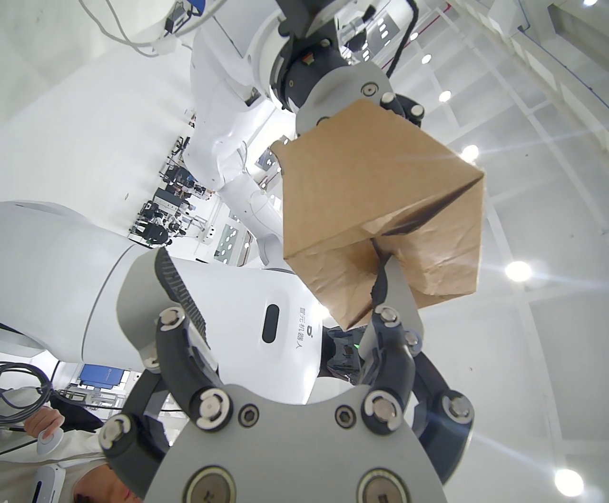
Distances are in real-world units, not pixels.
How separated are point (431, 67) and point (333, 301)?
26.610ft

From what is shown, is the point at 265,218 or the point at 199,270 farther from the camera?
the point at 265,218

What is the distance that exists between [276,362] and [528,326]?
14.189ft

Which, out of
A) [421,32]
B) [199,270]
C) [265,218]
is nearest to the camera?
[199,270]

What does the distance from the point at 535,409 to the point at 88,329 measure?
4640 mm

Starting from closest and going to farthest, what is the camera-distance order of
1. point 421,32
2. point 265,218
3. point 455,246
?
point 455,246
point 265,218
point 421,32

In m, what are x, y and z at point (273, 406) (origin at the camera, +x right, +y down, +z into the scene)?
(-0.006, 0.040, 0.061)

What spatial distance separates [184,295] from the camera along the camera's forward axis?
98mm

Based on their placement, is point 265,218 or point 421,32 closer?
point 265,218

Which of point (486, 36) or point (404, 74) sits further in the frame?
point (404, 74)

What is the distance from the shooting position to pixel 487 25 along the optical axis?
4334 millimetres

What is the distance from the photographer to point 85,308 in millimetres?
306

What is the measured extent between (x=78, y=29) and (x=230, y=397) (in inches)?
16.91

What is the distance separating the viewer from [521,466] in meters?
2.56

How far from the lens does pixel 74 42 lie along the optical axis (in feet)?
0.78

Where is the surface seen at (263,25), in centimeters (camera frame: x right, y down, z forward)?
(-2.6, -18.1, 16.8)

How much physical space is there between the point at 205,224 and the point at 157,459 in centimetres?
713.7

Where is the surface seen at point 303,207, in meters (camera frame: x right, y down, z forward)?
(0.003, -0.023, 0.107)

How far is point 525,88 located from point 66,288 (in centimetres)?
648.5

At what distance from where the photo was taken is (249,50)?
181 mm

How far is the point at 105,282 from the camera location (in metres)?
0.32

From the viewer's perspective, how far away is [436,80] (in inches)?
207.13

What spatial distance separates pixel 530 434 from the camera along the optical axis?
2633mm
